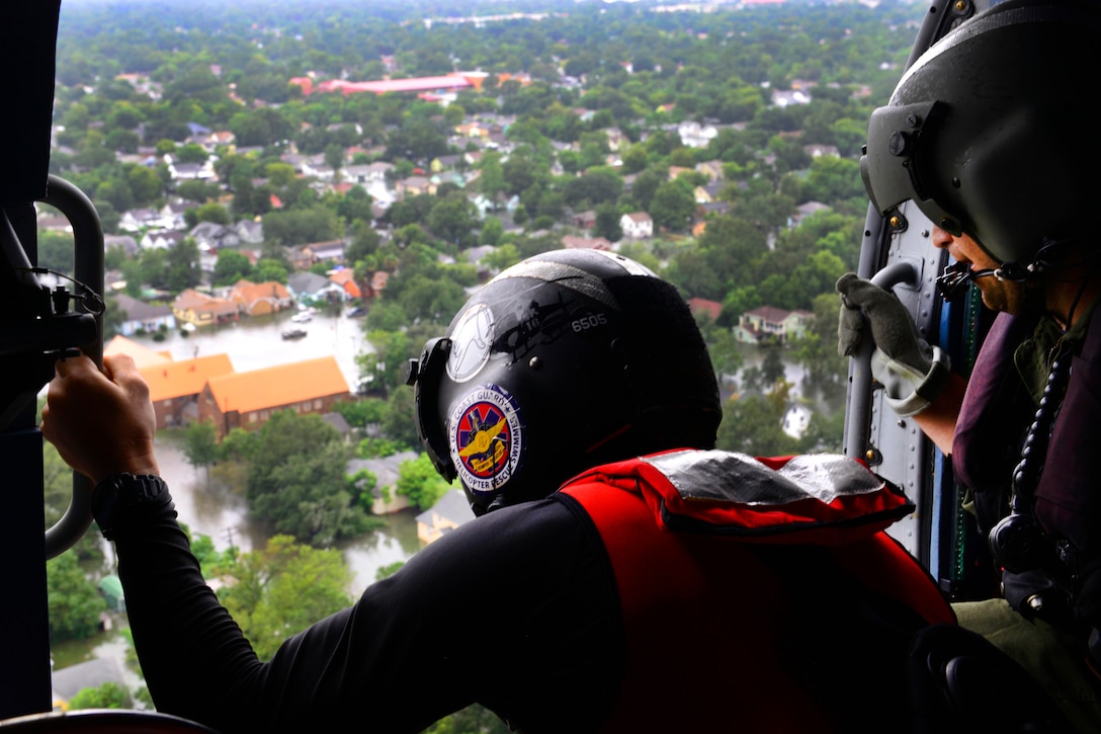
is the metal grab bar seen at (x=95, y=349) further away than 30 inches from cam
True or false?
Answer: true
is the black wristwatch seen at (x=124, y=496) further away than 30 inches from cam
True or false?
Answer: true
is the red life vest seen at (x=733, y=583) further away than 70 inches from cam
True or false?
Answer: false
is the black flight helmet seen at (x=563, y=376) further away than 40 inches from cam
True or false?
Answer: true
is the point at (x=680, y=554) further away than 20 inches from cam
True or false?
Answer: true
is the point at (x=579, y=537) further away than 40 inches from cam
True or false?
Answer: true
